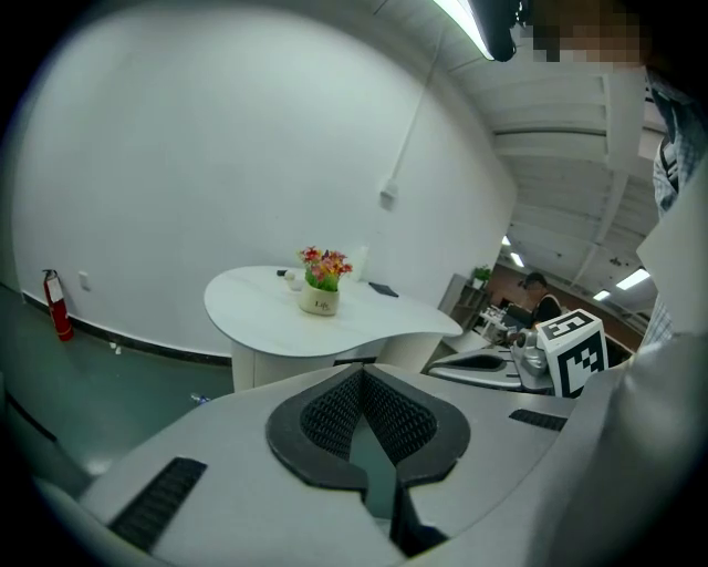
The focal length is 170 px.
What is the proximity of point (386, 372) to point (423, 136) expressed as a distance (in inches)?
50.33

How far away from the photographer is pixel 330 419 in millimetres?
71

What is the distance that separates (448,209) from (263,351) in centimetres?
137.7

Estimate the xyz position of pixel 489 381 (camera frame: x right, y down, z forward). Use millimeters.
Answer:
(131, 97, 125)

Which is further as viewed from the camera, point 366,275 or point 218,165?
point 366,275

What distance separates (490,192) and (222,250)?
7.061 feet

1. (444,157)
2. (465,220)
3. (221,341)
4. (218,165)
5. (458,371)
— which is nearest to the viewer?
(458,371)

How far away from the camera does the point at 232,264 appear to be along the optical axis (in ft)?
2.255

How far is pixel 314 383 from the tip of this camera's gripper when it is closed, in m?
0.042

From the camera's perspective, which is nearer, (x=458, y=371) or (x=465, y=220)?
(x=458, y=371)

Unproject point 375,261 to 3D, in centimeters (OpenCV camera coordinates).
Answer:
(11.5, -13.0, 100.7)

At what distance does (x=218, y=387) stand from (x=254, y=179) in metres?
1.088

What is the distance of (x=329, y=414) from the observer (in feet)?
0.228

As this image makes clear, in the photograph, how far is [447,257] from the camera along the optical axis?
1283 mm

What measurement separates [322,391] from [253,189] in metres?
0.835

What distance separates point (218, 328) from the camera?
0.289m

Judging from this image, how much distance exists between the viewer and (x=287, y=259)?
792 mm

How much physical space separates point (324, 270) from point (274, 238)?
0.470 meters

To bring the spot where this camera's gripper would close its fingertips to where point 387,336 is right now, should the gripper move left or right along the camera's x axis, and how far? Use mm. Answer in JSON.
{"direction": "right", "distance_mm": 92}

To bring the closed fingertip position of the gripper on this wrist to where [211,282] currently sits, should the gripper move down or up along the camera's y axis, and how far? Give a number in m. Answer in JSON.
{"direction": "up", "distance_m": 0.055}

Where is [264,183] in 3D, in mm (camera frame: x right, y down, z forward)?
(-405, -443, 624)

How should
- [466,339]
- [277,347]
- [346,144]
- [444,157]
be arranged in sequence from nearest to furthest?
1. [277,347]
2. [346,144]
3. [444,157]
4. [466,339]

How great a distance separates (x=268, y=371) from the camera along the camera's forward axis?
0.387 meters

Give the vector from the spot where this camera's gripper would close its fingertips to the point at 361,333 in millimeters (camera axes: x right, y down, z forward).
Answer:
(6, 95, 370)

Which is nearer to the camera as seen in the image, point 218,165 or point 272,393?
point 272,393

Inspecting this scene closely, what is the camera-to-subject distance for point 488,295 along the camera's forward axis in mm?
1733

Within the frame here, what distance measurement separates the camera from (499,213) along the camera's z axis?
4.751 ft
